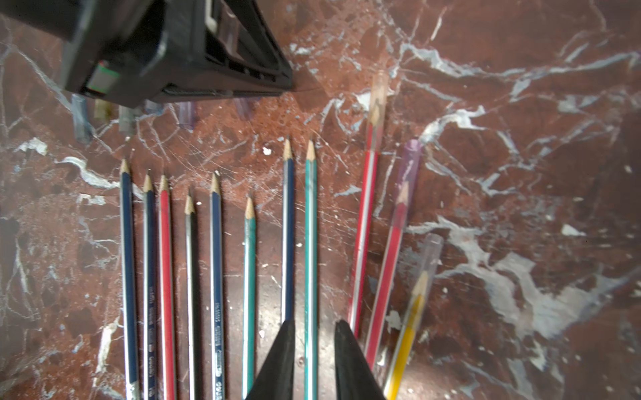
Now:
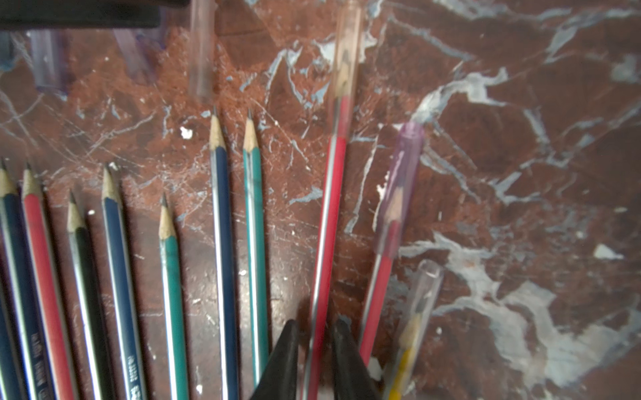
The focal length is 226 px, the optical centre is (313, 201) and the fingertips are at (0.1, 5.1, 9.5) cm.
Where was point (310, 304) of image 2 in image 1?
[347, 268]
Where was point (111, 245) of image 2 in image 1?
[212, 223]
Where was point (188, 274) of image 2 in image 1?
[261, 246]
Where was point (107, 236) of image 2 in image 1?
[210, 217]
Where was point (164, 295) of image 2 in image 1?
[243, 259]
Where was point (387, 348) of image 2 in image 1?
[404, 303]
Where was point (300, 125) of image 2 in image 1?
[343, 144]
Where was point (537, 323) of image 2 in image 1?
[522, 285]
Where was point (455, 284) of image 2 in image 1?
[455, 254]
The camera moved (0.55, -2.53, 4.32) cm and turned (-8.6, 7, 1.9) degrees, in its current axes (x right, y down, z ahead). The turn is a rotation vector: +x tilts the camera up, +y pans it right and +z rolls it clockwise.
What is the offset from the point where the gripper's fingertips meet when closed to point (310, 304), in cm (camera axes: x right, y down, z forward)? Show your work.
Same point in image 1: (347, 268)
Lens distortion: small
Corrected for the turn = (347, 268) rotated by (8.6, -7, -1.9) degrees = (320, 231)
Disparity in y = 231 − 304 = -73 px
Pixels from centre = 231 − 201 = 30 px
Depth = (focal length × move down − pixels from centre × move ahead) ÷ disparity = (226 × (-2.53) − 30 × 4.32) ÷ (-73) = (-571.78 − 129.6) ÷ (-73) = -701.38 ÷ (-73) = 9.6 cm
Right of the camera ≈ -0.1 cm
Down from the camera ≈ 4.1 cm
Offset = (right, down, depth) − fingertips = (-0.1, 4.1, 9.6) − (0.1, 5.1, 9.5) = (-0.2, -1.0, 0.1) cm
Would closing now pinch that exact spot? maybe
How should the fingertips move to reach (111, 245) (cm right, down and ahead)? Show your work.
Same point in image 1: (212, 223)
Lens distortion: small
Corrected for the turn = (212, 223) rotated by (8.6, -7, -1.9) degrees = (178, 193)
Disparity in x = 178 − 111 = 67 px
Pixels from centre = 178 − 313 = -135 px
Depth = (focal length × move right − pixels from centre × move ahead) ÷ disparity = (226 × 0.55 − (-135) × 4.32) ÷ 67 = (124.3 − (-583.2)) ÷ 67 = 707.5 ÷ 67 = 10.6 cm
Right of the camera ≈ -9.5 cm
Down from the camera ≈ 1.9 cm
Offset = (right, down, depth) − fingertips = (-9.5, 1.9, 10.6) − (0.1, 5.1, 9.5) = (-9.6, -3.2, 1.1) cm
Would closing now pinch that exact spot? no
